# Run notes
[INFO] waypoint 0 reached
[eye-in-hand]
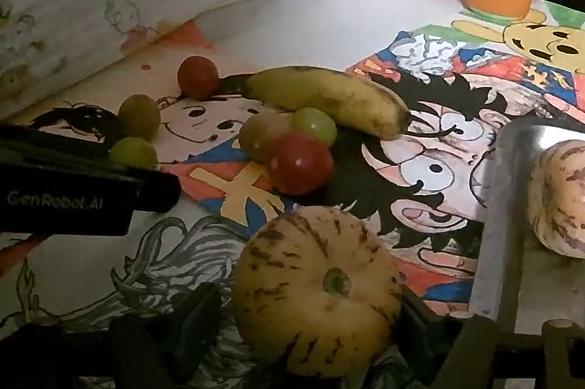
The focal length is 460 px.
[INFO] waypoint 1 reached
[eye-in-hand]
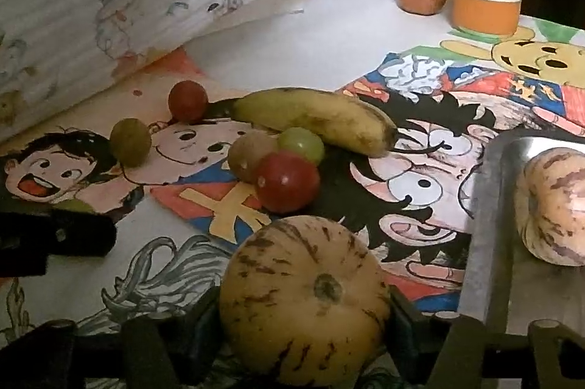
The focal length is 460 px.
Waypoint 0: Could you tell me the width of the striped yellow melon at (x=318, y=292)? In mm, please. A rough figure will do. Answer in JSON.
{"answer_mm": 46}
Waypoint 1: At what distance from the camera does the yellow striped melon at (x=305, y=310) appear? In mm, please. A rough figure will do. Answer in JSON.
{"answer_mm": 110}
